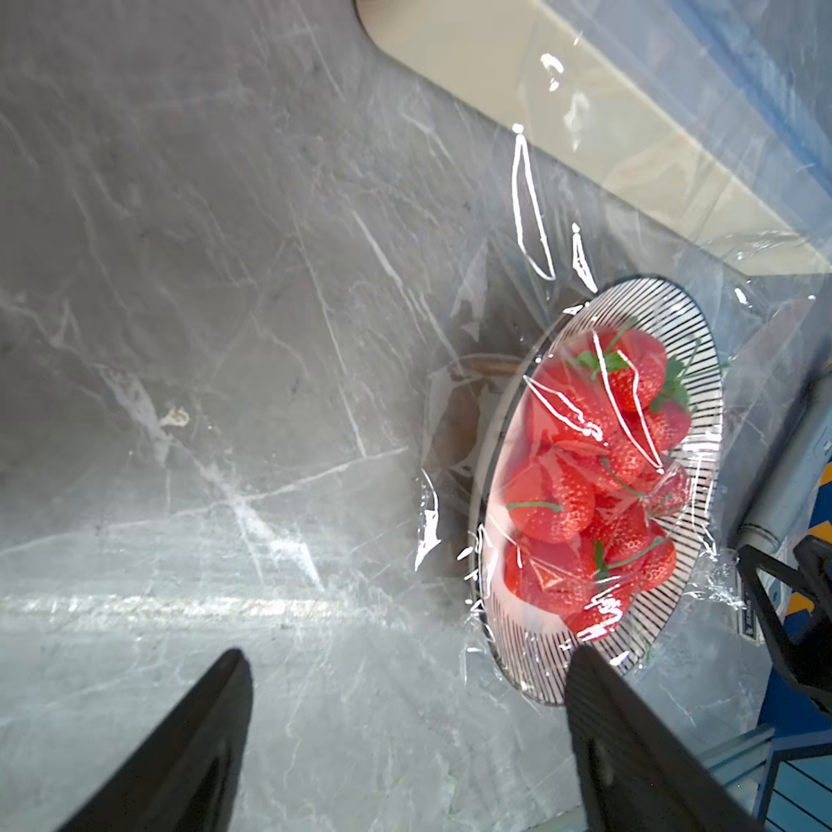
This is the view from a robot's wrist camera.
- remaining stroke from the gripper tips to the plastic wrap near 748,331: 30 cm
- required lateral move for the plastic wrap near 748,331: right
